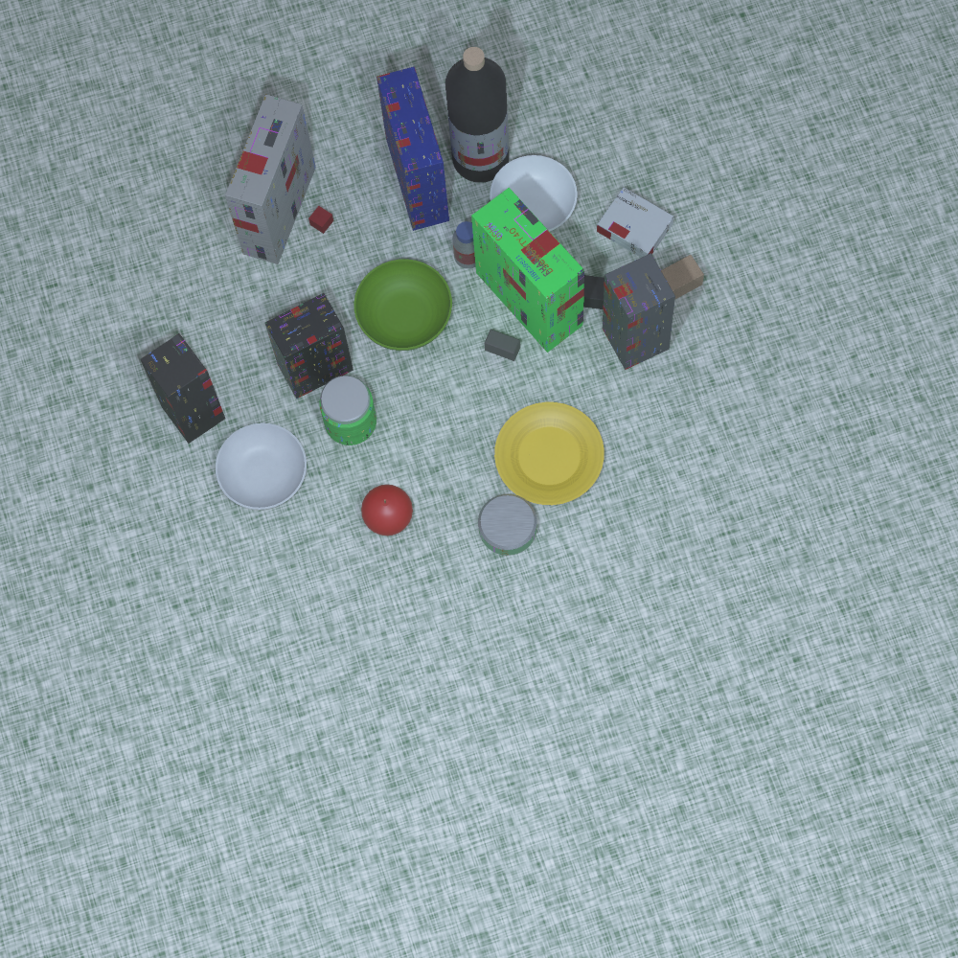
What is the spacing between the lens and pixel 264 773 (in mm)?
3297

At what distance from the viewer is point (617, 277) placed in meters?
3.310

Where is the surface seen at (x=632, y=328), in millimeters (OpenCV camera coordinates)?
(219, -215, 3335)

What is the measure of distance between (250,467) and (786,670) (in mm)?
831

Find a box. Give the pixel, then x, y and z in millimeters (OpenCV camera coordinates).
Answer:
(635, 223), at (235, -384, 3523)

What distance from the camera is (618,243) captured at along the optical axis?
3.543m

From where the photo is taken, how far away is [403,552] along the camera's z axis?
3.397m

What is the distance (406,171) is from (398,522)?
50.5cm

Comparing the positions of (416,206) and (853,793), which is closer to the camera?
(853,793)

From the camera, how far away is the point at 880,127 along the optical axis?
3.595 m

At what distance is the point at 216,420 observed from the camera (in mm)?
3455

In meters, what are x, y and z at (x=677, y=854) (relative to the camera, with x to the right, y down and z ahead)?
(0.275, 0.518, 3.241)

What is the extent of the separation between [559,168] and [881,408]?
0.607 meters

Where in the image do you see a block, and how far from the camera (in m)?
[321, 219], 3.549 m

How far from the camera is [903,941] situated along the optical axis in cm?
319.2

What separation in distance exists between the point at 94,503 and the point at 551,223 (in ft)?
2.632

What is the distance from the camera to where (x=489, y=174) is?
3.566 m
